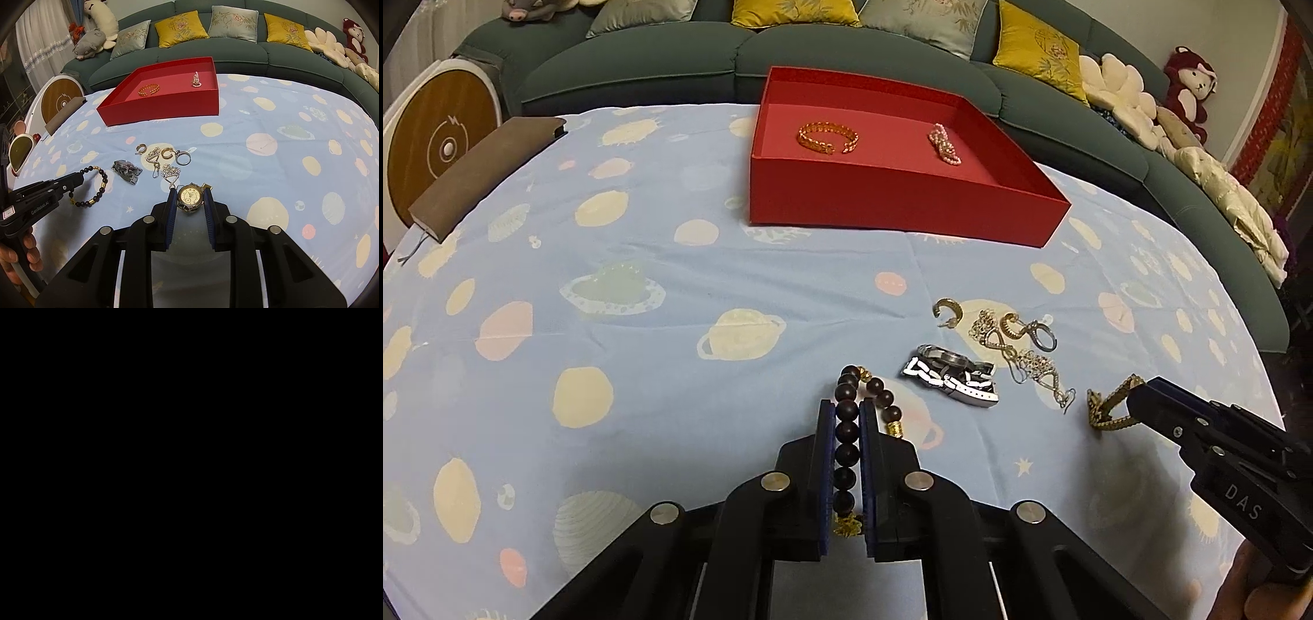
What distance is the gold watch seen at (x=191, y=196) from the camera at, in meters? A rough figure will do. Answer in JSON.
Answer: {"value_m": 0.12}
what is distance of the earrings seen at (x=170, y=171) to the camera
I need it in meters. A rough figure will do. Answer in JSON.
Answer: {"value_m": 0.18}
Estimate the distance that separates the table seen at (x=260, y=123) and the earrings seen at (x=170, y=171). I need it in meters. A rough figure will do. Answer in JSON.
Answer: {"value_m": 0.16}
